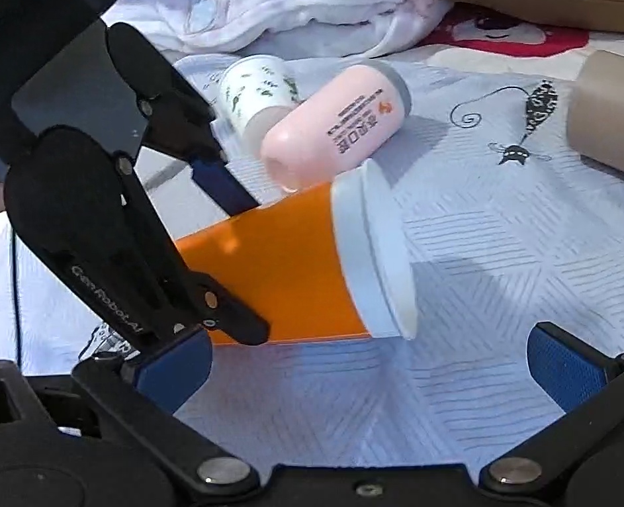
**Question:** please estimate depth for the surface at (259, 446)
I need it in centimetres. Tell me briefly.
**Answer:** Depth: 23.8 cm.

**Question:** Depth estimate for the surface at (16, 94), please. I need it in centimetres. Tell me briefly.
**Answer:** Roughly 12.6 cm.

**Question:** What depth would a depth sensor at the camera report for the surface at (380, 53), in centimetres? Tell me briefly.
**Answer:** About 49.2 cm from the camera.

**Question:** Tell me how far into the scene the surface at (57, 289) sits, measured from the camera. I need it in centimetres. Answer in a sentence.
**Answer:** I'd say 37.0 cm.

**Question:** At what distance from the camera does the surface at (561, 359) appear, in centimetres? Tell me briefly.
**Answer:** Around 10.9 cm.

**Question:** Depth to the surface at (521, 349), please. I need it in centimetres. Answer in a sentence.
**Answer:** The surface at (521, 349) sits about 23.1 cm away.

